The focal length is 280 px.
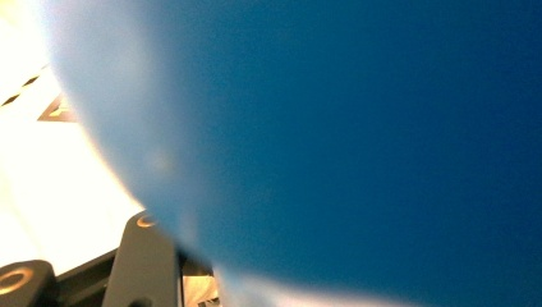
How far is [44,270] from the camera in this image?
60mm

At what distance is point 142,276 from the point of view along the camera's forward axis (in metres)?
0.058

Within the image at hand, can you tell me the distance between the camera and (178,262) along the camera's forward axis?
6.4 cm

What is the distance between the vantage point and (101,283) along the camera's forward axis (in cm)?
6.9

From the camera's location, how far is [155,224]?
79 mm

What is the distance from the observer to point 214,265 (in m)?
0.083

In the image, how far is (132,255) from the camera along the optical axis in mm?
65

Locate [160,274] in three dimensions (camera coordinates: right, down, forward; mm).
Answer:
(-24, 26, 59)

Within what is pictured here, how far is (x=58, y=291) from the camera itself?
6.4 cm

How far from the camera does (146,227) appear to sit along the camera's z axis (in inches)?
3.05
